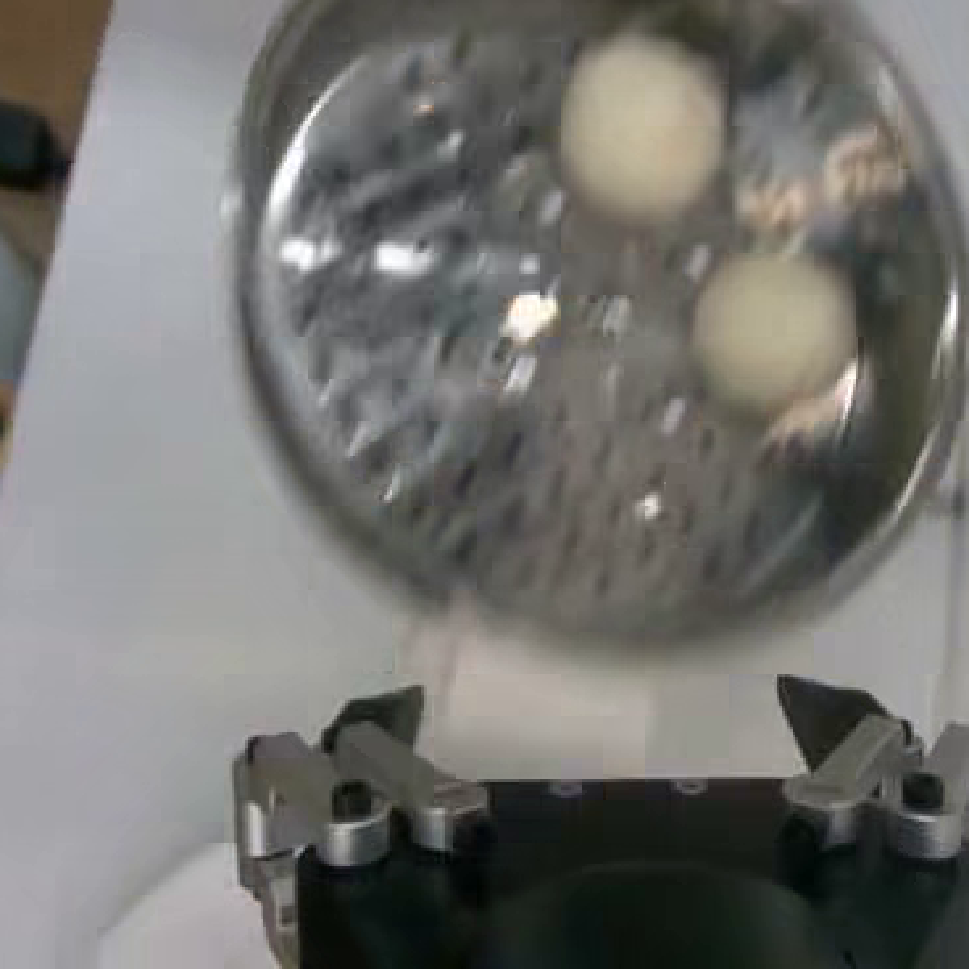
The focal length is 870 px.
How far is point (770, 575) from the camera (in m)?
0.377
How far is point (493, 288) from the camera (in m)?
0.377
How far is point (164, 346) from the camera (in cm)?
47.2
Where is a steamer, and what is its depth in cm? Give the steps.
Position in the image: (601, 317)
Endpoints: (243, 326), (967, 326)
Size in the image = 967 - 243 = 724 px
Real size ≈ 29.9 cm
Distance = focal length × real size / size in the image = 870 × 29.9 / 724 = 35.9 cm
